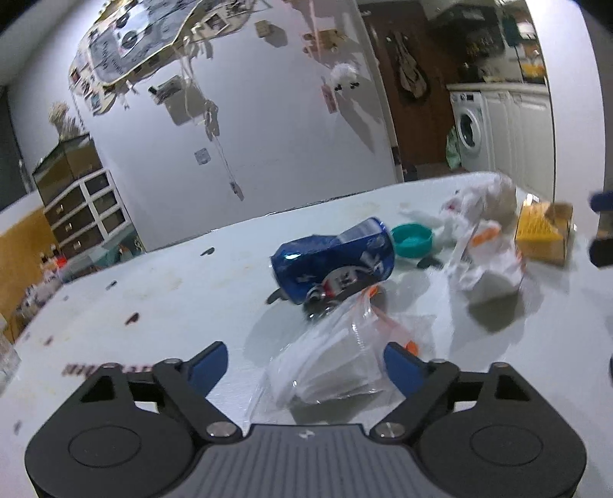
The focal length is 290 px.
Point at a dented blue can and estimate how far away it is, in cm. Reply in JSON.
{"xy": [316, 267], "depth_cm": 23.3}
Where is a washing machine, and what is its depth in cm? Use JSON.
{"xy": [469, 106], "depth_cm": 183.6}
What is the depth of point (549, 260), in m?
0.20
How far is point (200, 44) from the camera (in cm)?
69.3
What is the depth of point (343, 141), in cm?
89.3
